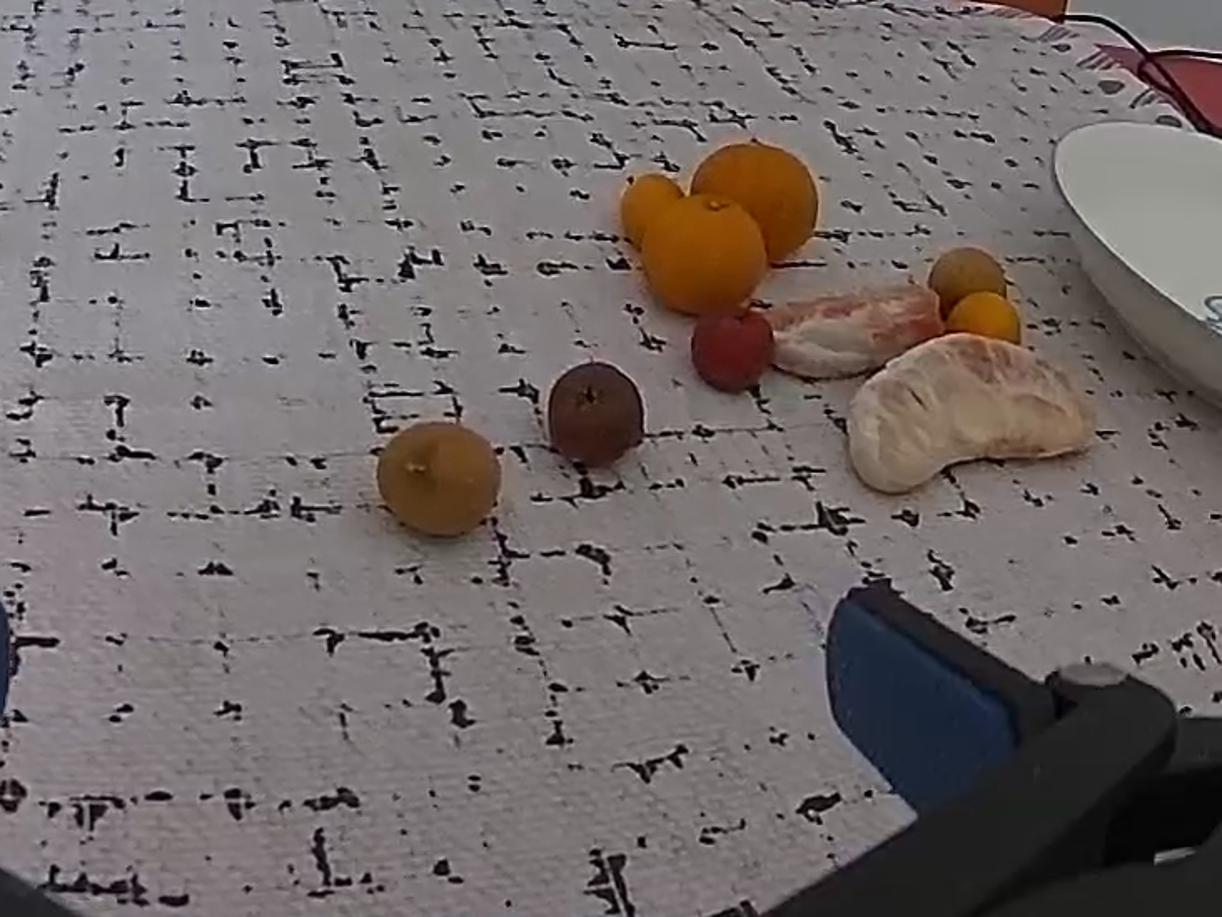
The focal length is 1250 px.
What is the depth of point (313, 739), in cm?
23.3
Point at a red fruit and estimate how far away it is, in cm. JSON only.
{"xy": [732, 348], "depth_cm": 34.1}
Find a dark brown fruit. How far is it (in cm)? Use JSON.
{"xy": [593, 415], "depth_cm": 30.6}
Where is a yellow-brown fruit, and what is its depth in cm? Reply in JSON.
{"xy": [439, 476], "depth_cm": 27.9}
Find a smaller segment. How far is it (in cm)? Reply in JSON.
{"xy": [857, 331], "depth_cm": 34.8}
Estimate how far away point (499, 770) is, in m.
0.231
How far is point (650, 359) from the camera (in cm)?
35.5
